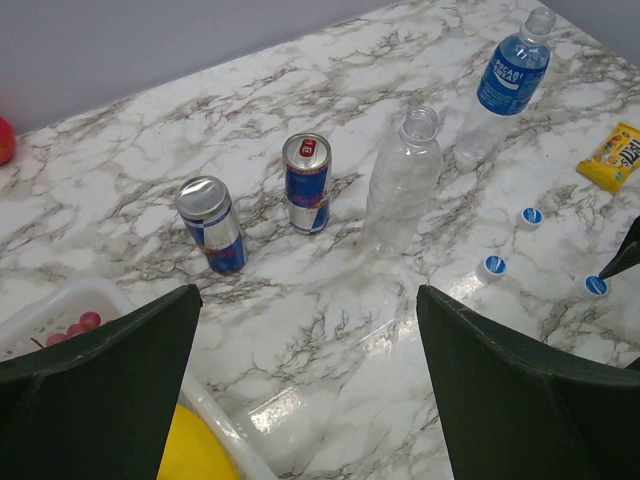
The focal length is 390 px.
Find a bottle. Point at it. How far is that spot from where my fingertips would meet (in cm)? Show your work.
Where the fingertips would meet: at (305, 294), depth ≈ 14.9 cm
Bottle: at (516, 69), depth ≈ 43.4 cm
Forward = object depth - fingertip depth = 43.4 - 14.9 = 28.5 cm
Right of the fingertips ≈ 22.3 cm
Down from the fingertips ≈ -21.5 cm
Total distance = √(forward² + right² + down²) = √(28.5² + 22.3² + (-21.5)²) = 42.1 cm
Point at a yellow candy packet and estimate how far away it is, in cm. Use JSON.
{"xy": [612, 164], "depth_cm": 54.6}
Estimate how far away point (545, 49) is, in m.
0.425
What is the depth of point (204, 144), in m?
0.587
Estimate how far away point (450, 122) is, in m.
0.614
